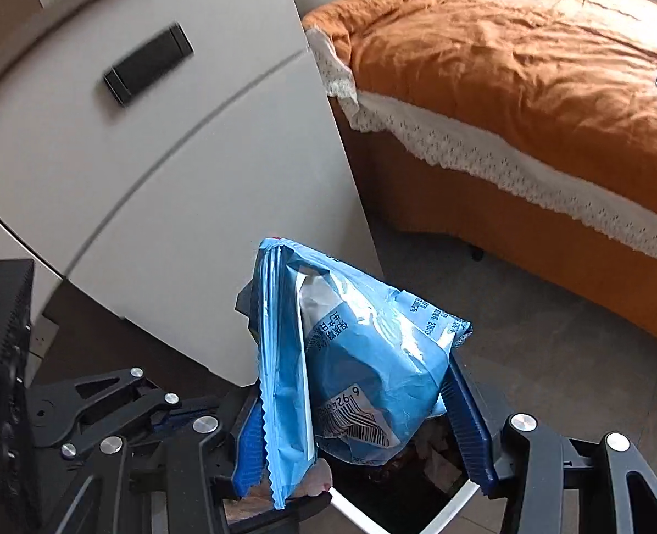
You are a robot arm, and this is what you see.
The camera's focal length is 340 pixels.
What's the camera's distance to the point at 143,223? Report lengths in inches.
10 inches.
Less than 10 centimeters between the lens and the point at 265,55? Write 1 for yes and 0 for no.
0
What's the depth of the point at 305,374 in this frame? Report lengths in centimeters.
9 centimeters.
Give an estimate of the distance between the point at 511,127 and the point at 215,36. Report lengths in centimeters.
38 centimeters.
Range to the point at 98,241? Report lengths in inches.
9 inches.
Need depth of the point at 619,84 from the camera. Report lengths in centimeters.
30 centimeters.
